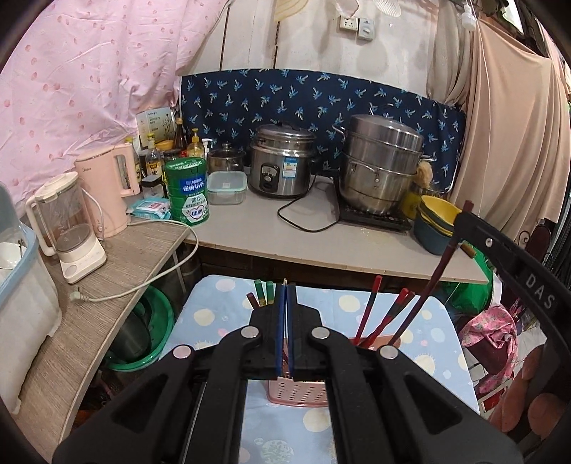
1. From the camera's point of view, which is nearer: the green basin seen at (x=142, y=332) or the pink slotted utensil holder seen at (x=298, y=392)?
The pink slotted utensil holder
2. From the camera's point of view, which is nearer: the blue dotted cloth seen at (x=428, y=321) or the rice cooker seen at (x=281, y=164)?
The blue dotted cloth
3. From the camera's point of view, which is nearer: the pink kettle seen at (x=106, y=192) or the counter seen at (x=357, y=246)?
The pink kettle
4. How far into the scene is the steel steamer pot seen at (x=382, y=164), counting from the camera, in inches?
Approx. 24.4 inches
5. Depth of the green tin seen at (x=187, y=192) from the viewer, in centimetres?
Approx. 56.6 centimetres
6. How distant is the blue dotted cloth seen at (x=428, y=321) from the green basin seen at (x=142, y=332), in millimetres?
Approx. 828 millimetres
